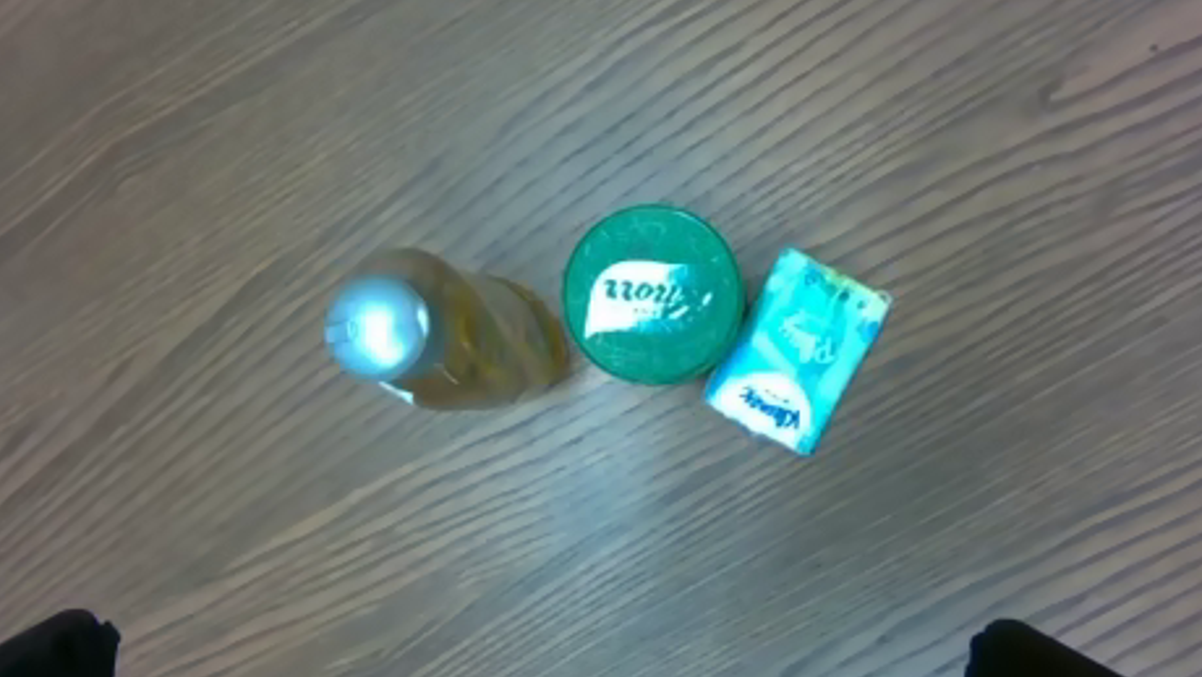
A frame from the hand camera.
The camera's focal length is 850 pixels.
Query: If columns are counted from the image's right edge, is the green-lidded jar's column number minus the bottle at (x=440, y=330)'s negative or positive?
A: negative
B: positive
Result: A
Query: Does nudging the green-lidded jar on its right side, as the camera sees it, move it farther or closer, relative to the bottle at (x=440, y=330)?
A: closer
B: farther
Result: A
